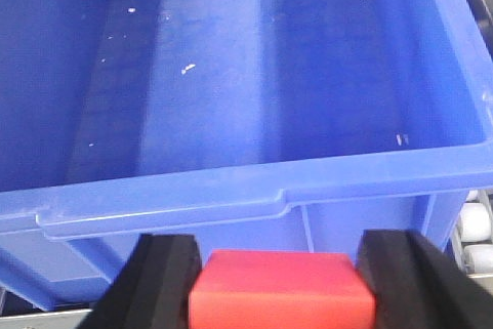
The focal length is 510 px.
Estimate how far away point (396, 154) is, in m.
0.244
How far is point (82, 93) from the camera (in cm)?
52.7
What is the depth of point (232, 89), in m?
0.518
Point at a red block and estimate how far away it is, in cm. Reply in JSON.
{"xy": [281, 321], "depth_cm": 8.7}
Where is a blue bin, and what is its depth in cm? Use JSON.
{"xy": [258, 74], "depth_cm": 52.6}
